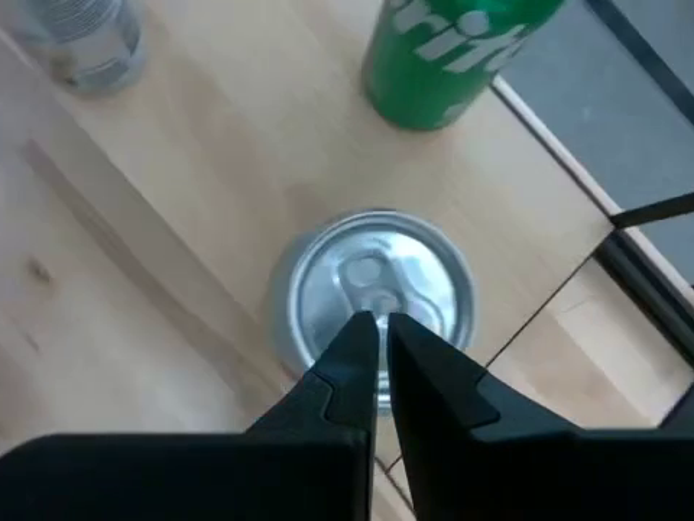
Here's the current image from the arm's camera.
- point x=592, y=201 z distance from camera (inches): 11
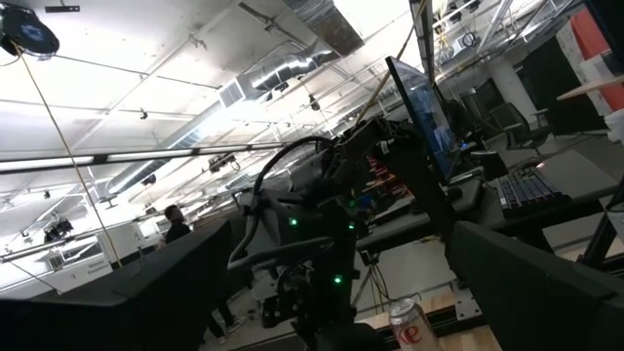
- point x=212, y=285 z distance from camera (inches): 4
